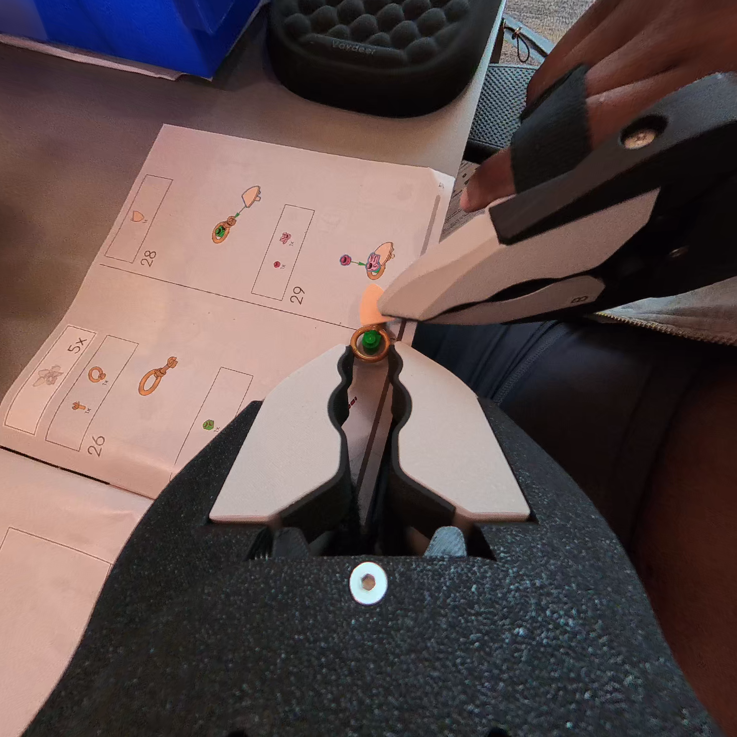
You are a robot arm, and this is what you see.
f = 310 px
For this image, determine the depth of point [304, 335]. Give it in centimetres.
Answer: 15.3 centimetres
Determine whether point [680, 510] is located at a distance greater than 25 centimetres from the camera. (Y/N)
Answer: N
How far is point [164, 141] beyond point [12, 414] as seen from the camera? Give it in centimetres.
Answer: 3.2 centimetres
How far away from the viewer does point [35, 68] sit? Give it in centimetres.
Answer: 20.0 centimetres
